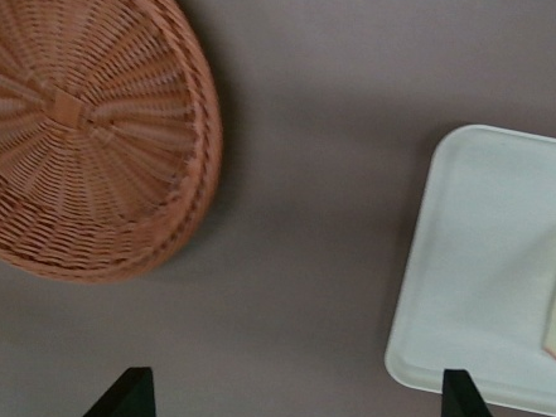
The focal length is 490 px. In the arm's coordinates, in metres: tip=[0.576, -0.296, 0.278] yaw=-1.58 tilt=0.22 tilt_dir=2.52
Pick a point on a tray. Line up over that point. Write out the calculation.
Tray: pixel (507, 192)
Going straight down, the gripper lands at: (363, 169)
Gap right in the picture ≈ 0.122 m
Gap up in the picture ≈ -0.016 m
Picture right, in the arm's axes = (cos(yaw), sin(yaw)) = (cos(-1.58), sin(-1.58)) = (-0.009, -1.000)
Picture up, in the arm's axes = (-sin(yaw), cos(yaw)) = (1.000, -0.009)
Move = gap right × picture right + gap up × picture up = 0.122 × (-0.009, -1.000) + (-0.016) × (1.000, -0.009) = (-0.017, -0.122) m
New position = tip + move = (0.576, -0.296) + (-0.017, -0.122) = (0.559, -0.418) m
Distance to move = √((-0.017)² + (-0.122)²) = 0.123 m
Lined up already (within 0.02 m)? 0.123 ≥ 0.02, so no
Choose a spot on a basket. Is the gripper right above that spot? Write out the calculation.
Basket: pixel (76, 119)
Going straight down, the gripper lands at: (363, 169)
Gap right in the picture ≈ -0.248 m
Gap up in the picture ≈ 0.044 m
Picture right, in the arm's axes = (cos(yaw), sin(yaw)) = (cos(-1.58), sin(-1.58)) = (-0.009, -1.000)
Picture up, in the arm's axes = (-sin(yaw), cos(yaw)) = (1.000, -0.009)
Move = gap right × picture right + gap up × picture up = -0.248 × (-0.009, -1.000) + 0.044 × (1.000, -0.009) = (0.046, 0.248) m
New position = tip + move = (0.576, -0.296) + (0.046, 0.248) = (0.622, -0.048) m
Distance to move = √(0.046² + 0.248²) = 0.252 m
Lined up (within 0.02 m)? 0.252 ≥ 0.02, so no
